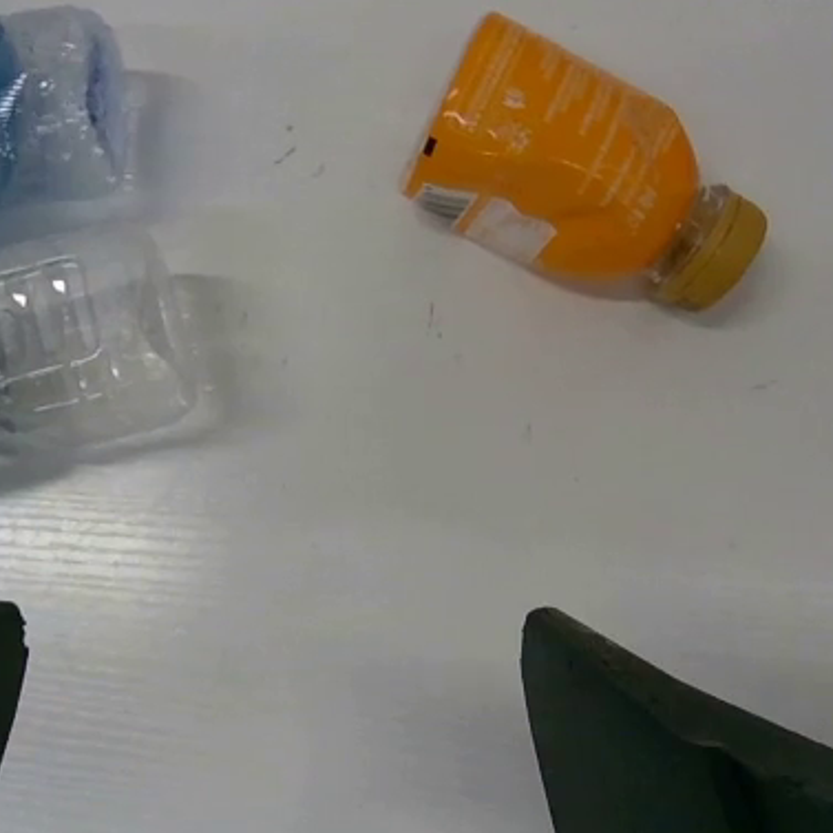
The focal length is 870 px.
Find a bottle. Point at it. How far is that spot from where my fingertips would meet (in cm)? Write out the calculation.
Where the fingertips would meet: at (268, 624), depth ~ 14.9 cm
Bottle: at (544, 160), depth ~ 26.8 cm
Ahead = object depth - fingertip depth = 26.8 - 14.9 = 11.9 cm
Right of the fingertips ~ 8.1 cm
Down from the fingertips ~ -12.9 cm
Distance = sqrt(ahead**2 + right**2 + down**2) = sqrt(11.9**2 + 8.1**2 + (-12.9)**2) = 19.3 cm
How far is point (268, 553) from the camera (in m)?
0.319
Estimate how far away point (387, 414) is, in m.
0.321
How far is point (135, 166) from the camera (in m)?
0.336
